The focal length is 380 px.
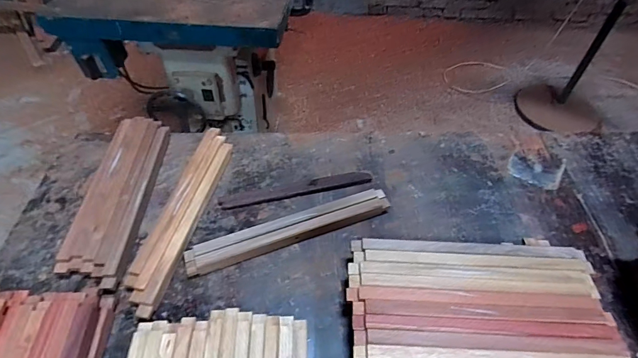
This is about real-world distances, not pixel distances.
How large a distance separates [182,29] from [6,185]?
1.27 meters

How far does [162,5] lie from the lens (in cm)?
102.7

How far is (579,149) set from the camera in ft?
2.69

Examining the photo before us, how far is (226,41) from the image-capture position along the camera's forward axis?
103.4 cm

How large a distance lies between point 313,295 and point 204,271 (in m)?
0.18

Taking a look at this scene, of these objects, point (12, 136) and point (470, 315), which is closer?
point (470, 315)

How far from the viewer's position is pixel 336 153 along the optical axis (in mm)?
791

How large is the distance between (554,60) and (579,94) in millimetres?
337

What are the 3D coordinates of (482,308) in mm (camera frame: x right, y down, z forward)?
(233, 184, 540)

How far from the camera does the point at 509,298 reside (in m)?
0.55

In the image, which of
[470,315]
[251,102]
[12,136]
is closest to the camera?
[470,315]

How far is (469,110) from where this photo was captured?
197.0 centimetres

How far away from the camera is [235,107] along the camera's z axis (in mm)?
1421

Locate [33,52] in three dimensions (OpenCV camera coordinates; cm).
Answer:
(-172.1, -76.3, 228.6)

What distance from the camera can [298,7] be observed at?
1.23 m

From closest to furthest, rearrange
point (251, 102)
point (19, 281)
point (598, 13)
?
1. point (19, 281)
2. point (251, 102)
3. point (598, 13)

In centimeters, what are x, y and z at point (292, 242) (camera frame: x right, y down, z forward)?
(-4.5, 10.6, 63.5)

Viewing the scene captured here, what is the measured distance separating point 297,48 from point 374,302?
1.84 meters

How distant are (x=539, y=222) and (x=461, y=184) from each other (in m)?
0.15

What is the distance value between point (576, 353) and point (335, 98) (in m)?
1.75

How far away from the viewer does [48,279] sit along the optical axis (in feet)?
1.99
